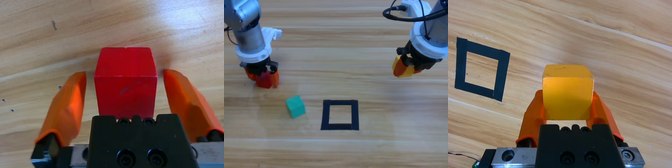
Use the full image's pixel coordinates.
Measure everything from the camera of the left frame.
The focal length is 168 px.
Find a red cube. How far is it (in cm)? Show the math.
Location: (125, 80)
Endpoints: (95, 82), (157, 82)
Apparent size = 157 - 95 = 62 px
Physical size ≈ 3.9 cm
Distance from the camera = focal length × physical size / apparent size = 168 × 3.9 / 62 = 10.6 cm
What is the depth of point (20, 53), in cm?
14.6
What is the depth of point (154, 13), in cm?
12.1
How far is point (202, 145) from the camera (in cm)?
7.1
